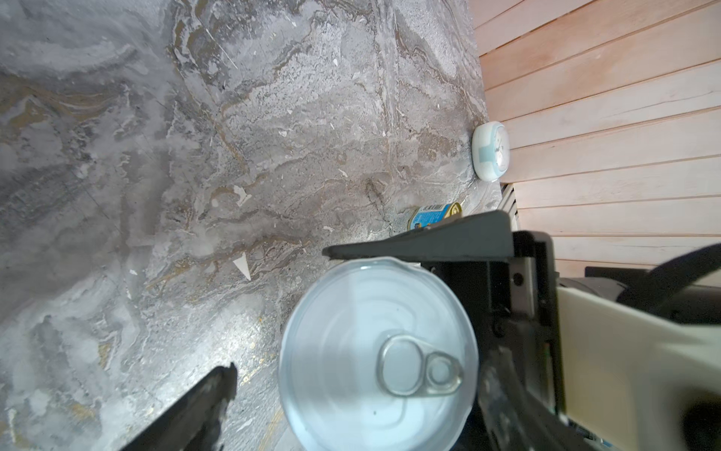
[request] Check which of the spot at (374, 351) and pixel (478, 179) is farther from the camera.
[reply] pixel (478, 179)
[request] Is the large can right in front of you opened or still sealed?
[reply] Still sealed
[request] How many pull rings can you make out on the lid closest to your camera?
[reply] Just one
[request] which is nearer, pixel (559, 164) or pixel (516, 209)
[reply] pixel (559, 164)
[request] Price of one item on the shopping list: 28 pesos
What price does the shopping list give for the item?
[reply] 28 pesos
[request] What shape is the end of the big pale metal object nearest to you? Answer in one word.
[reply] Round
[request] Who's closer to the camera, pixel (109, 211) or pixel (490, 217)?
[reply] pixel (490, 217)
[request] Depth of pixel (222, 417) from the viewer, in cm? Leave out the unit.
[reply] 8.7
